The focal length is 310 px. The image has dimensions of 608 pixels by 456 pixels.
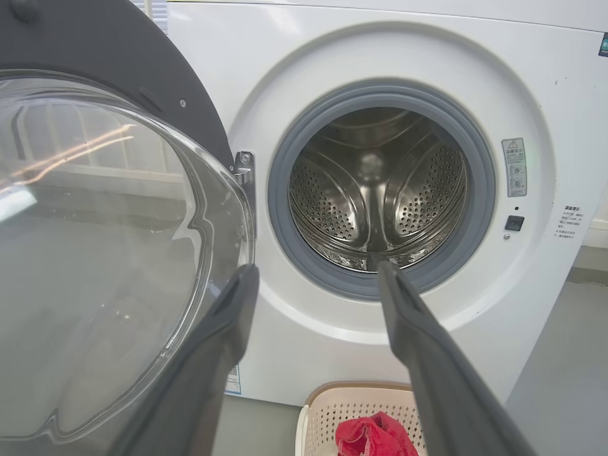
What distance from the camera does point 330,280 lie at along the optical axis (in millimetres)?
522

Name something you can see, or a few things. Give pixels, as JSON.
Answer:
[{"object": "drum", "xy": [377, 190]}]

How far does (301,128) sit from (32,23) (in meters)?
0.29

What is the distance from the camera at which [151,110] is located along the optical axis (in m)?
0.27

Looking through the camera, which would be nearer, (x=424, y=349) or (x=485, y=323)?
(x=424, y=349)

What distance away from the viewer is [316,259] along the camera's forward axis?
52.7 centimetres

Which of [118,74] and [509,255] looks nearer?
[118,74]

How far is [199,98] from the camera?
32.8 centimetres

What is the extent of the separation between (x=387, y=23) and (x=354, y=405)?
598 mm

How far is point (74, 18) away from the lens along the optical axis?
0.651 ft

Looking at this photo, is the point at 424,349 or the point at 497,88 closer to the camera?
the point at 424,349

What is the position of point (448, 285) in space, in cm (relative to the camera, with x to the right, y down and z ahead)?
(23.2, 9.4, 48.9)

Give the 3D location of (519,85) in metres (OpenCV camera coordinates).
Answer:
(0.259, -0.172, 0.351)

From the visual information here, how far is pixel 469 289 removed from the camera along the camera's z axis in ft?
1.58

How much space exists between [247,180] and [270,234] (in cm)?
9.6

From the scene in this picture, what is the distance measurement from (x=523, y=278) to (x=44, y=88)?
0.57 metres

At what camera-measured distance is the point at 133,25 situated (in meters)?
0.24

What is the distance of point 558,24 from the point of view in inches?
12.58
